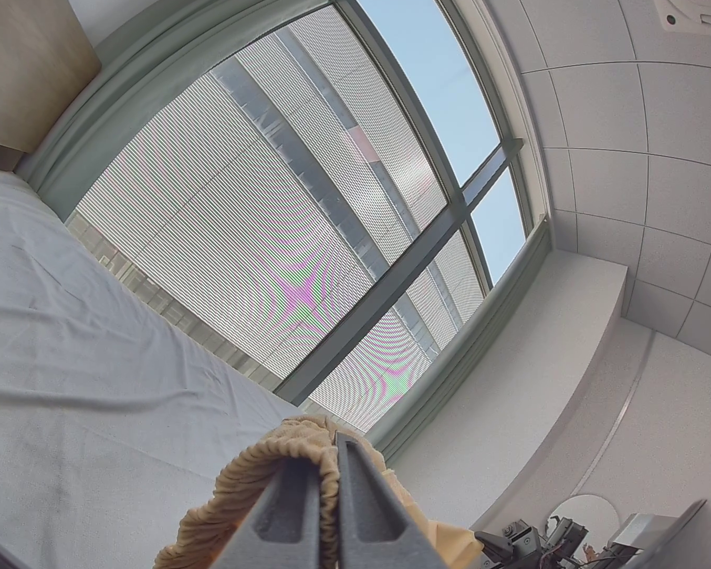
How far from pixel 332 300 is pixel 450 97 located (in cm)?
158.6

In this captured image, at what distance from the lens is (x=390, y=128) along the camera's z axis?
1429mm

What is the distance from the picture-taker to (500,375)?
6.492ft

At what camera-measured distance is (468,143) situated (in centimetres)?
181.8

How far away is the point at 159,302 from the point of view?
3.160 ft

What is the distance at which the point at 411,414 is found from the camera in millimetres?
1808

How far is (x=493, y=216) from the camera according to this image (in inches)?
82.36

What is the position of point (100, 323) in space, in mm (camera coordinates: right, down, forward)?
(-630, 93, 495)

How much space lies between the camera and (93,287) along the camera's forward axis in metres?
0.57

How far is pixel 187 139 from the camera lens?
885 millimetres

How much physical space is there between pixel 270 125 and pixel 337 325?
3.605ft

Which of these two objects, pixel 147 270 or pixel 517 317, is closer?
pixel 147 270

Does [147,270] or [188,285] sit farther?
[188,285]

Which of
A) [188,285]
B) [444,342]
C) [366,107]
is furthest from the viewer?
[444,342]

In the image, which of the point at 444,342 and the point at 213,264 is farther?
the point at 444,342

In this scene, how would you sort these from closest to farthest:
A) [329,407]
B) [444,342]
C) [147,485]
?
[147,485]
[329,407]
[444,342]

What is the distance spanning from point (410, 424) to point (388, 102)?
2094mm

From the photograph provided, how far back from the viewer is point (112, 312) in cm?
57.8

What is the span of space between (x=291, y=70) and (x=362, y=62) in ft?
1.41

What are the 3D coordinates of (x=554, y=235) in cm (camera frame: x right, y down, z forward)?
(195.2, -48.3, 235.4)

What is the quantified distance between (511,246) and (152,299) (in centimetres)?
272.7

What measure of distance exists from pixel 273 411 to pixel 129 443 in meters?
0.76

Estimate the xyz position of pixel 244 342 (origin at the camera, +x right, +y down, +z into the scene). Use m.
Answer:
(-0.545, 0.285, 1.250)
